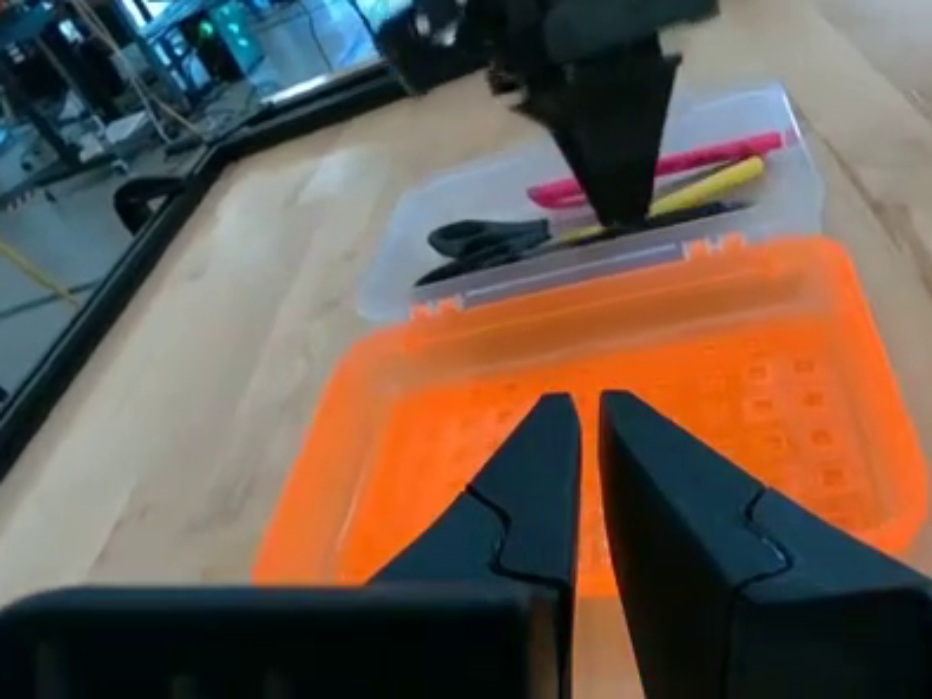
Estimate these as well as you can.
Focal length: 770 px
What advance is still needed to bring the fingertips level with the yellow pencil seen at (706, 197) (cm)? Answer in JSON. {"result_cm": 29.2}
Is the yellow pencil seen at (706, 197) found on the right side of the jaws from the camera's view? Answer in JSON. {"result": true}
